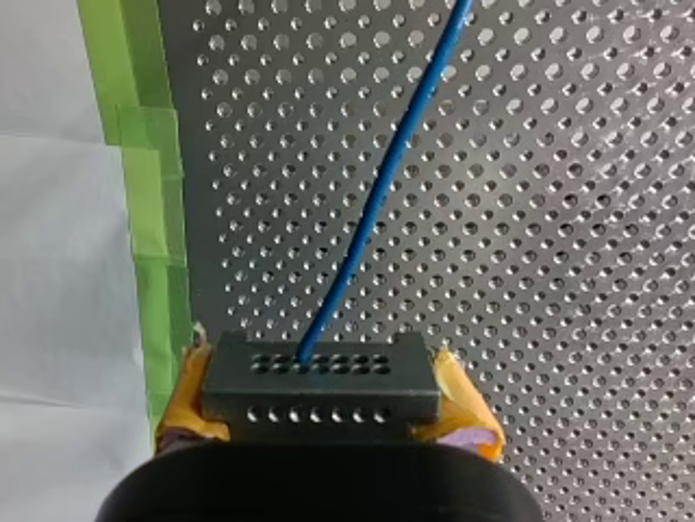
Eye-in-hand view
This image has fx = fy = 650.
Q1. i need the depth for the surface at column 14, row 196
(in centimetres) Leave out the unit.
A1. 46.3

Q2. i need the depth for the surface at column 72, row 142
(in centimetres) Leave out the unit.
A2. 43.7

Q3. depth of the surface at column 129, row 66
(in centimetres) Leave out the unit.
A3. 41.0

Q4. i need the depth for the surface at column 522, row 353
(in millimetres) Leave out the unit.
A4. 487

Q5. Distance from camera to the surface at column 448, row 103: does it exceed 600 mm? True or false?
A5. False

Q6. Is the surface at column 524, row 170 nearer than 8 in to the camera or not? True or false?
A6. False

